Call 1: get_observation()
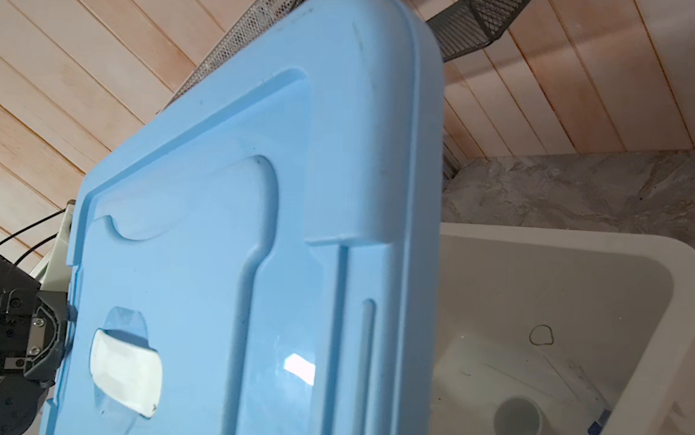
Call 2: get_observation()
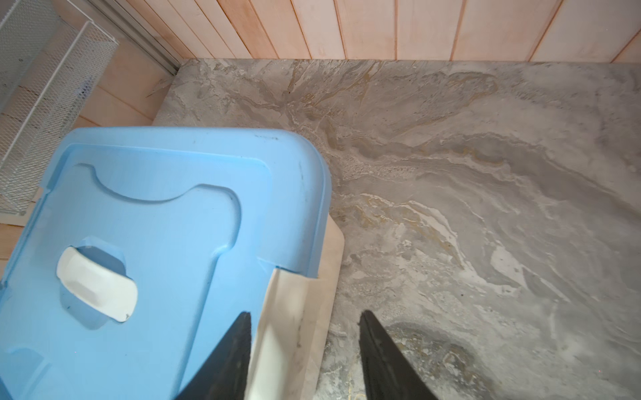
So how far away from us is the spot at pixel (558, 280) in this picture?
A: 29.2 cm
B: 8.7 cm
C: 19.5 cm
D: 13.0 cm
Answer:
C
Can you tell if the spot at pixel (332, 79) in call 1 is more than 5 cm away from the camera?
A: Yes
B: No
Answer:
A
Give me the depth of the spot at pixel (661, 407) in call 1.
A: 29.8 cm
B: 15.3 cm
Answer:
B
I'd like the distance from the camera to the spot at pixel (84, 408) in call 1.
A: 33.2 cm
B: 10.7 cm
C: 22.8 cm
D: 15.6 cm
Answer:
C
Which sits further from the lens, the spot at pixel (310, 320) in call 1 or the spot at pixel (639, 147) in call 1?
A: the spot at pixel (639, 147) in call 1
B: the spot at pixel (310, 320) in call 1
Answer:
A
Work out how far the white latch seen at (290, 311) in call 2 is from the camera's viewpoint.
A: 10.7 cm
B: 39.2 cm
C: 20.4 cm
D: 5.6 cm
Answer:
A
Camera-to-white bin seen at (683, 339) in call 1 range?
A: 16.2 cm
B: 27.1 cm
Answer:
A
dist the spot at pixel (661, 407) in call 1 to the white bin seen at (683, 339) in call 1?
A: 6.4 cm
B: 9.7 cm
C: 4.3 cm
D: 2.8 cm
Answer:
D
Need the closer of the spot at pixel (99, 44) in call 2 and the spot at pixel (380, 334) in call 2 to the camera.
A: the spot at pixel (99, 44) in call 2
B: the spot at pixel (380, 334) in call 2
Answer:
B
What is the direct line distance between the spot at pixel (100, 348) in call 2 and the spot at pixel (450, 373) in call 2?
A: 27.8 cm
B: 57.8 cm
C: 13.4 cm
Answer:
A
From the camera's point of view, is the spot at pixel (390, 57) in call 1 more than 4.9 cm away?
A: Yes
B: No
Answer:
A
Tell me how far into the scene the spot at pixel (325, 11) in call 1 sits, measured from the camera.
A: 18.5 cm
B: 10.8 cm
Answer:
B
